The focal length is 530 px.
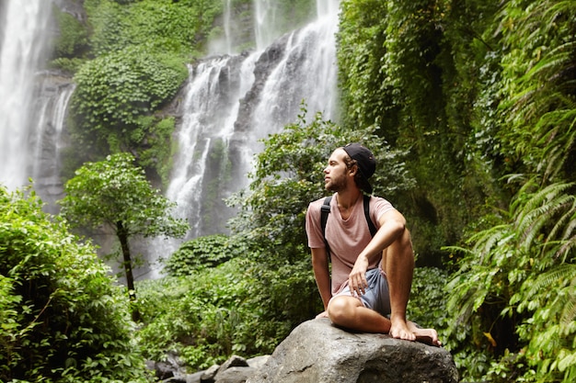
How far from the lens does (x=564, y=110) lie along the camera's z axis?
4.88 meters

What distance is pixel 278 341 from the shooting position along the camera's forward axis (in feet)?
26.2

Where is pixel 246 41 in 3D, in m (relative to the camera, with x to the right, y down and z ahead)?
(-2.05, -7.34, 25.88)

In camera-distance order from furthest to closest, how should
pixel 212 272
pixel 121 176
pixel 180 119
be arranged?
1. pixel 180 119
2. pixel 212 272
3. pixel 121 176

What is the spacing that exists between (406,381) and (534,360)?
2145 millimetres

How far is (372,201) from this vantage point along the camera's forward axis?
11.2 feet

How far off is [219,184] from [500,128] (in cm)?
1363

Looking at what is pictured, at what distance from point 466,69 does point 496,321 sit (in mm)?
3742

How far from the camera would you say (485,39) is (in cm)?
731

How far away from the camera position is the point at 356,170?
343 cm

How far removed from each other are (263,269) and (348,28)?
6.94 m

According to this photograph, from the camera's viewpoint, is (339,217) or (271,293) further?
(271,293)

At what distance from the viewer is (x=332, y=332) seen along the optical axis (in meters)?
3.14

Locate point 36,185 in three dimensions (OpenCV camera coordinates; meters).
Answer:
(-10.53, -0.23, 22.11)

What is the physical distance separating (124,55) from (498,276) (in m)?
21.3

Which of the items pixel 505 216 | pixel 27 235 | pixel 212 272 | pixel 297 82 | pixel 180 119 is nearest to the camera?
pixel 27 235

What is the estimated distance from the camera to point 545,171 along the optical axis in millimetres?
5645

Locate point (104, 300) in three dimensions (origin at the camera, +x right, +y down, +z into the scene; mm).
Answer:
(-1852, 1105, 5332)

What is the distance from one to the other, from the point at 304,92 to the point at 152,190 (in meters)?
7.73

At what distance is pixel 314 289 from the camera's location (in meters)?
7.82

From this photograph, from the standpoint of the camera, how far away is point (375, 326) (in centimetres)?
316

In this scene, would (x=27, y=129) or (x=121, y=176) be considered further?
(x=27, y=129)

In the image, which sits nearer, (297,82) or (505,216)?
(505,216)
